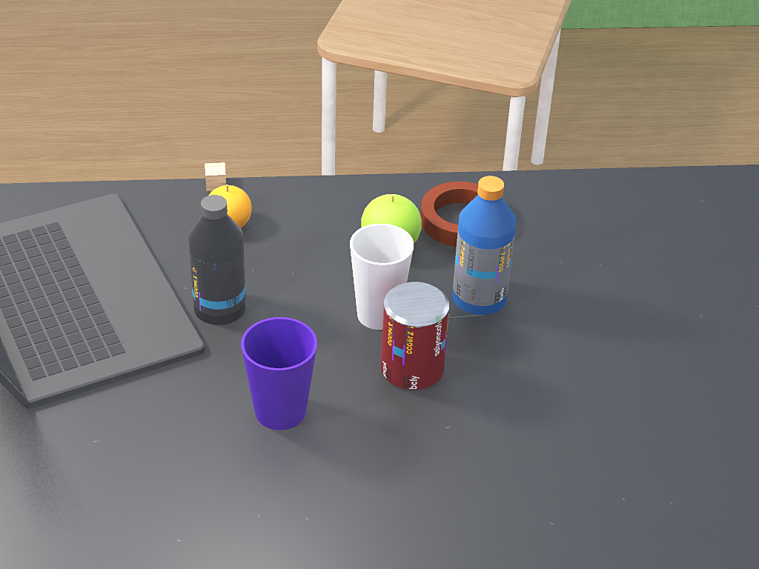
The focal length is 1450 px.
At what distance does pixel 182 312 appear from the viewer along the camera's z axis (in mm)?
1747

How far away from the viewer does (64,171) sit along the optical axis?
3.23 m

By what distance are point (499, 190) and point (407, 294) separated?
166 millimetres

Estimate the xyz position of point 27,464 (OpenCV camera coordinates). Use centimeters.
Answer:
(-38.4, 19.6, 157.7)

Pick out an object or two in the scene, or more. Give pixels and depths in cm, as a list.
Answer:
- cup (279, 385): 156.5 cm
- bottle (217, 264): 168.6 cm

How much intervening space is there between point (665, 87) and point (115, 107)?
133.8cm

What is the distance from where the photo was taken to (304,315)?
5.796 ft

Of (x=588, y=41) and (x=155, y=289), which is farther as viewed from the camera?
(x=588, y=41)

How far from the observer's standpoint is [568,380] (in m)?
1.70

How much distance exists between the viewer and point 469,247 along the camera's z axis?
5.628ft

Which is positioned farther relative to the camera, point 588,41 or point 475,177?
point 588,41

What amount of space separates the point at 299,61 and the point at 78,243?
1841 millimetres

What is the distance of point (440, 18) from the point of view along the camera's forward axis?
2896 millimetres

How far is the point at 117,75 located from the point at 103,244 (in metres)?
1.77

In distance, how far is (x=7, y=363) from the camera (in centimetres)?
164.5

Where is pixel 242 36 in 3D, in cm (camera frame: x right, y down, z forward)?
(-34.7, -63.0, 367.4)

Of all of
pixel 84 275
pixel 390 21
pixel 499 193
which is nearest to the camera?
pixel 499 193

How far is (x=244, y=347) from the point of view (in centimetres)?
158.0
